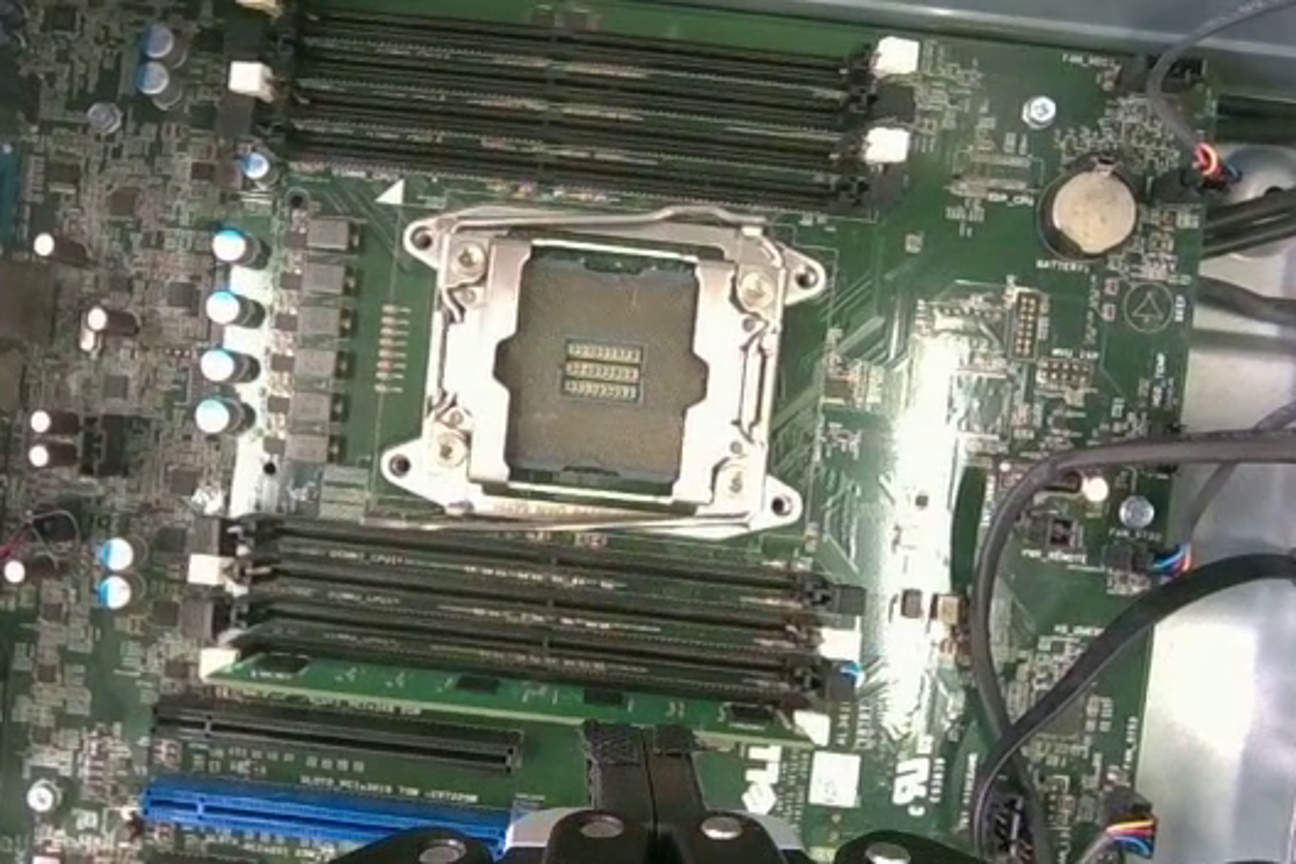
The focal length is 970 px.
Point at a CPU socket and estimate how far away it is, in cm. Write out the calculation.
Pixel: (600, 379)
Edges: (433, 346), (774, 382)
Size in pixels = √((774 − 433)² + (382 − 346)²) = 343 px
Real size ≈ 8.3 cm
Distance from the camera = focal length × real size / size in pixels = 970 × 8.3 / 343 = 23.5 cm
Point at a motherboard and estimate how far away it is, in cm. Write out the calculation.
Pixel: (519, 366)
Edges: (8, 474), (1180, 386)
Size in pixels = √((1180 − 8)² + (474 − 386)²) = 1175 px
Real size ≈ 29.3 cm
Distance from the camera = focal length × real size / size in pixels = 970 × 29.3 / 1175 = 24.2 cm
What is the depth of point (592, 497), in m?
0.237
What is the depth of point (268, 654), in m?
0.230
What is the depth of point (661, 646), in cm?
23.6
